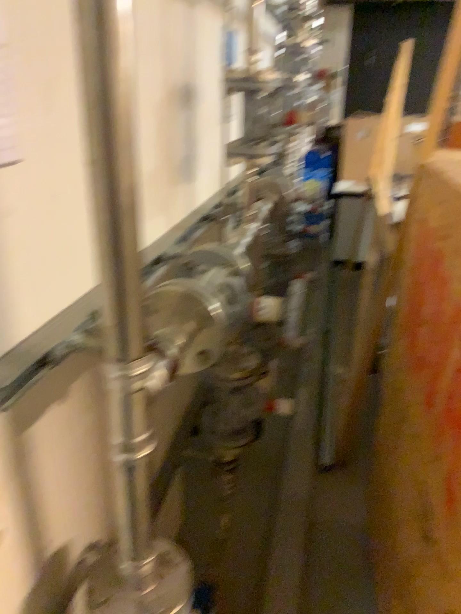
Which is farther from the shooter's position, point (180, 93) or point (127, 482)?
point (180, 93)

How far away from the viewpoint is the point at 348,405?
239 centimetres

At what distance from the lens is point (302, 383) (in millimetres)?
2822

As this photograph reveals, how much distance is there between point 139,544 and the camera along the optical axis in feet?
3.18

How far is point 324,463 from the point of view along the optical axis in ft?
7.96

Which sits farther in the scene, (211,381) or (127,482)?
(211,381)

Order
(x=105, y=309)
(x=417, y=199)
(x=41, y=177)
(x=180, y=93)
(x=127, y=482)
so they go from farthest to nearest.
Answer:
(x=180, y=93)
(x=417, y=199)
(x=127, y=482)
(x=41, y=177)
(x=105, y=309)

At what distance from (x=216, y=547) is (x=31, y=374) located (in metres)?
1.46

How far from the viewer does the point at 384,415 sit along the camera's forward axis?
1.49m

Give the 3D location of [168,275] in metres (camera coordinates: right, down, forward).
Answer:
(-0.12, -0.05, 1.02)

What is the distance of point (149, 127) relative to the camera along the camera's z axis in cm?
122

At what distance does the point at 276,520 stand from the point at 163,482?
0.68 m

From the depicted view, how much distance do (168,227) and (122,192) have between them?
2.43ft

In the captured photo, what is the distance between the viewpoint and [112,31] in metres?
0.62

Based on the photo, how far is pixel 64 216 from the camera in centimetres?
84

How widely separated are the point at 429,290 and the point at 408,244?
0.23 meters

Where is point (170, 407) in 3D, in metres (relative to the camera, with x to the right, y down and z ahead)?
(-0.16, 0.30, 1.43)

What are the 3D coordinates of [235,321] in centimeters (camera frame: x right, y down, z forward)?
(1, 4, 98)

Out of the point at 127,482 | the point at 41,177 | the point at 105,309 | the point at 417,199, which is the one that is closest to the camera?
the point at 105,309

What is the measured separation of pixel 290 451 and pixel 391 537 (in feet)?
3.55

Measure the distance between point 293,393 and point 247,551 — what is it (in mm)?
964

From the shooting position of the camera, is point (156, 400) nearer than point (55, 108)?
No

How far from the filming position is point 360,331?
2123 mm
